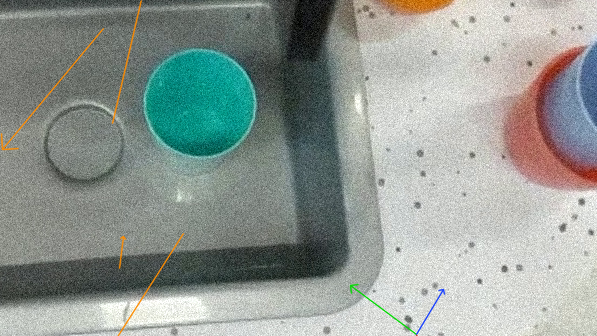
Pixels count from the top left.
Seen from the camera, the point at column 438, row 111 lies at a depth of 35.7 centimetres.
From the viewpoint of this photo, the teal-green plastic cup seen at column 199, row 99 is 34.3 centimetres away.
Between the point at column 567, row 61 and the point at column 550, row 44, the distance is 6.1 centimetres.
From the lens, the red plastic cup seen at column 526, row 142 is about 33.6 centimetres away.
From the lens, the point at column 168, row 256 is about 38.8 centimetres away.
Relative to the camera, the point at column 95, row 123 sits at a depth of 38.9 centimetres.
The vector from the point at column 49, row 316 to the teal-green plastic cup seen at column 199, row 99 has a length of 11.1 centimetres.
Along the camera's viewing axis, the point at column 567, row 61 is 31.5 centimetres out.
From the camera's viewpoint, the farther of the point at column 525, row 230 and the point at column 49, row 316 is the point at column 525, row 230.
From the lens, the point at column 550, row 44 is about 37.3 centimetres away.
